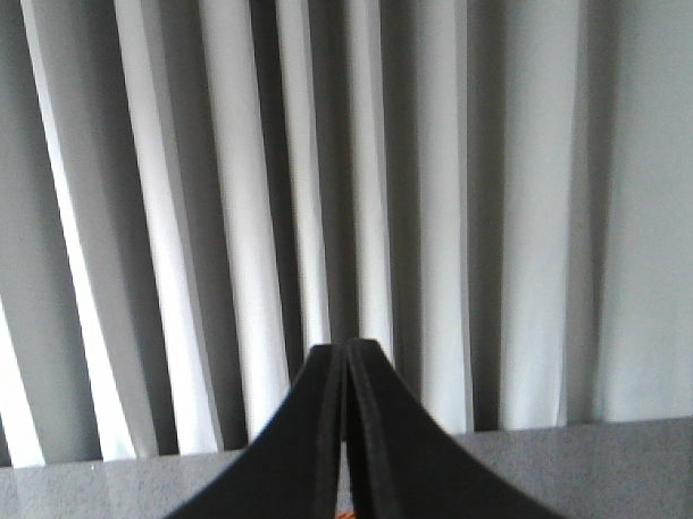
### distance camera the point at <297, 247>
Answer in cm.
approx. 68.9 centimeters

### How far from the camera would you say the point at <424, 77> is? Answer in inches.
approx. 24.5 inches

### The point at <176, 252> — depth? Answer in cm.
approx. 66.1 centimeters

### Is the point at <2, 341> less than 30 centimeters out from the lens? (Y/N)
N

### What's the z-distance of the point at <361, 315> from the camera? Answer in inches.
approx. 27.8 inches

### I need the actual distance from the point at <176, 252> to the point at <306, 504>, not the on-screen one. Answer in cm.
approx. 63.0 centimeters

